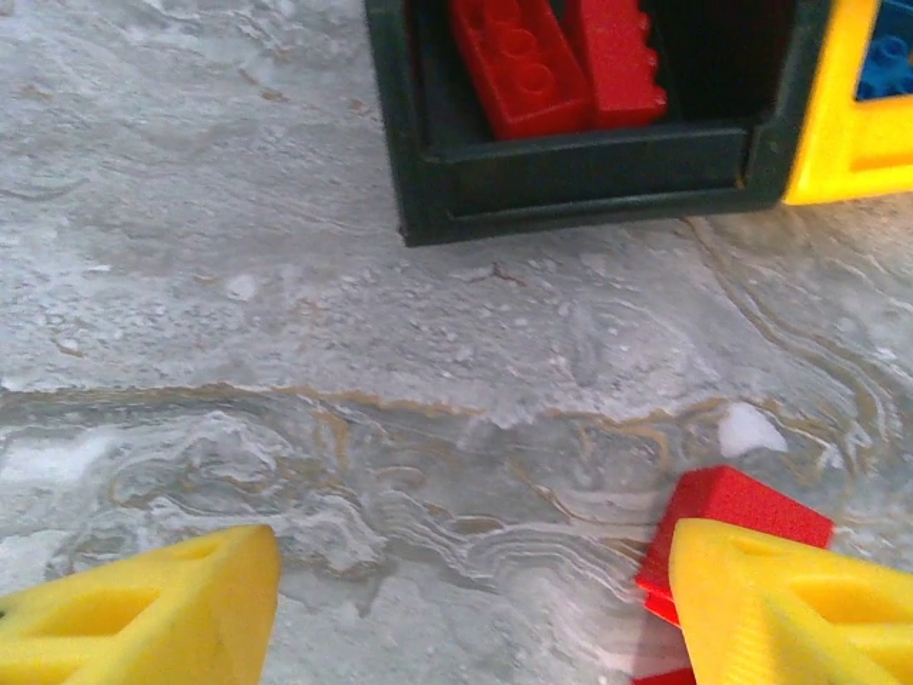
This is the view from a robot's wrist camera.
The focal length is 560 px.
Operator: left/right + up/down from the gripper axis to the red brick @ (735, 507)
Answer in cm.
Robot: 7.0 cm right, then 3.0 cm down
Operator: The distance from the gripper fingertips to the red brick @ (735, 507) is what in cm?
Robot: 8.8 cm
